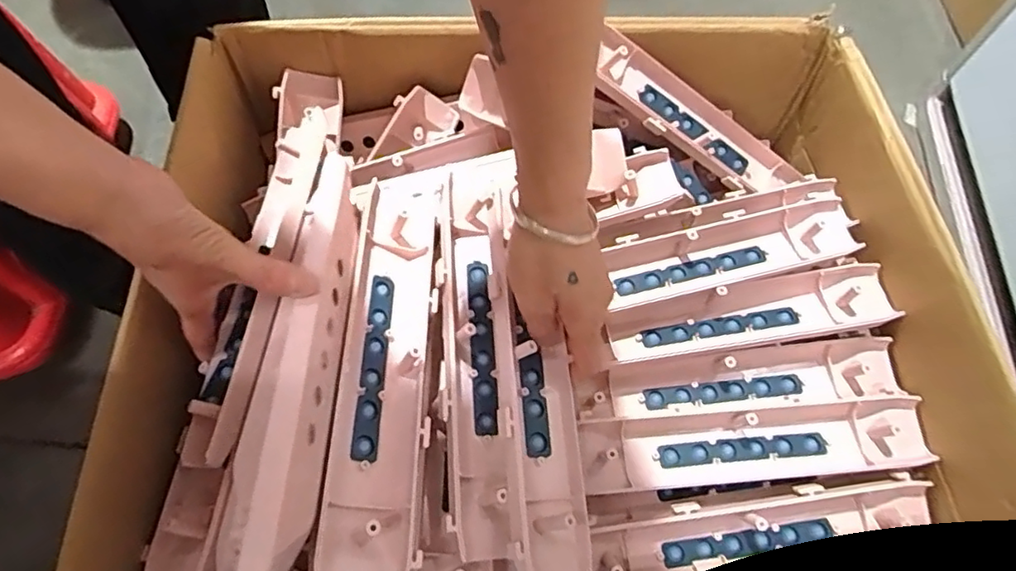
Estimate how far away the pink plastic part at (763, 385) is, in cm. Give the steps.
Edges: (579, 405), (895, 374)
Real size ≈ 25.6 cm
Size in the image = √((895 − 579)² + (405 − 374)²) = 318 px
Focal length ≈ 580 px
Depth = focal length × real size / size in the image = 580 × 25.6 / 318 = 46.7 cm
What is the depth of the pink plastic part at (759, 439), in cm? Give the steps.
Edges: (581, 460), (923, 432)
Real size ≈ 25.6 cm
Size in the image = √((923 − 581)² + (460 − 432)²) = 343 px
Depth = focal length × real size / size in the image = 580 × 25.6 / 343 = 43.3 cm
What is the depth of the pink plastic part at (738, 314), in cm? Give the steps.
Edges: (609, 341), (885, 293)
Real size ≈ 22.8 cm
Size in the image = √((885 − 609)² + (341 − 293)²) = 280 px
Depth = focal length × real size / size in the image = 580 × 22.8 / 280 = 47.2 cm
